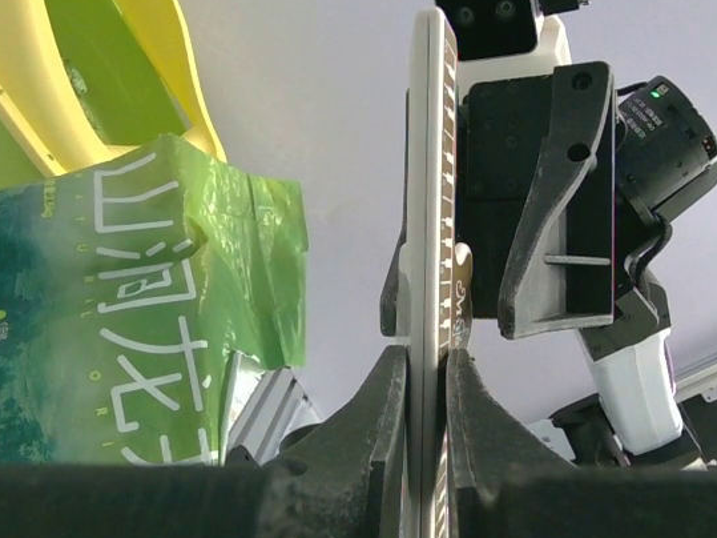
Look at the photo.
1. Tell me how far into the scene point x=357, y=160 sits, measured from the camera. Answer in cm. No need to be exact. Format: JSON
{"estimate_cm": 73}
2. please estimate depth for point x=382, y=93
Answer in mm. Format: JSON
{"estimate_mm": 708}
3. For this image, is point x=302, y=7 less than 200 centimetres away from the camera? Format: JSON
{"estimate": true}
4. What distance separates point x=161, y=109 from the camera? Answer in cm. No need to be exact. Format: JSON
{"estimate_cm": 66}
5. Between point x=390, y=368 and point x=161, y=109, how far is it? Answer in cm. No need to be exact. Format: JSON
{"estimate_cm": 61}
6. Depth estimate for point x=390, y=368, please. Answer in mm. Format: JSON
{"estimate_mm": 123}
